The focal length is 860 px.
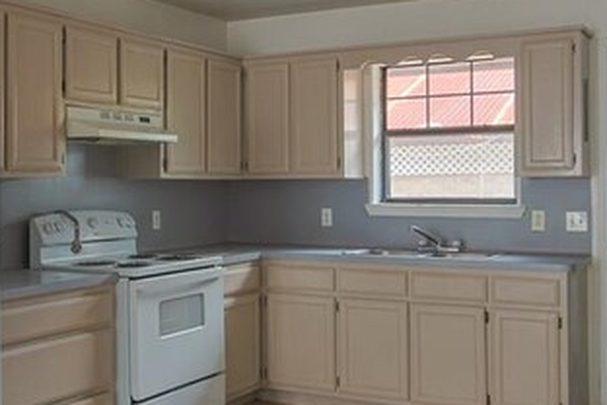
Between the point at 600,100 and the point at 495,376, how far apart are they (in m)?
1.59

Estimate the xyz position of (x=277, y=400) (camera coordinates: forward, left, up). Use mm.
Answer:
(5099, 159, -1158)

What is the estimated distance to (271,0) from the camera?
5.16m

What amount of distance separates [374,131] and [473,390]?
1.66 m

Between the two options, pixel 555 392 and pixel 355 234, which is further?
pixel 355 234

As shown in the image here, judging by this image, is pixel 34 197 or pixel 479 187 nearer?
pixel 34 197

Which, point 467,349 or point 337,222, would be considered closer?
point 467,349

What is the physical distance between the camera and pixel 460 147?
16.8 ft

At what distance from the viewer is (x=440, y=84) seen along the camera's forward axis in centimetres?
518

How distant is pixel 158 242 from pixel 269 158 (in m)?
0.86

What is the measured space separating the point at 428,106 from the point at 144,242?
1.88 metres

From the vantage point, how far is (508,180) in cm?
499

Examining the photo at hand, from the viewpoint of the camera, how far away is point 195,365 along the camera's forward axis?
4238mm

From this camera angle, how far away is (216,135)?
5.13 metres

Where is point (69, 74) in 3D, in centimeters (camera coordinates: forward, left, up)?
(394, 110, 60)

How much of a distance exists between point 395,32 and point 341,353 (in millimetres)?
1963

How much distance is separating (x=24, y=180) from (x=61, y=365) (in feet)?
3.37

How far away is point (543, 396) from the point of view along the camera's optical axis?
436cm

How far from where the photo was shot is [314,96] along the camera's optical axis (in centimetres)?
521

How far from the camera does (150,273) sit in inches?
155

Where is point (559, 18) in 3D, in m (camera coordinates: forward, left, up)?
(4.86, -1.42, 1.02)
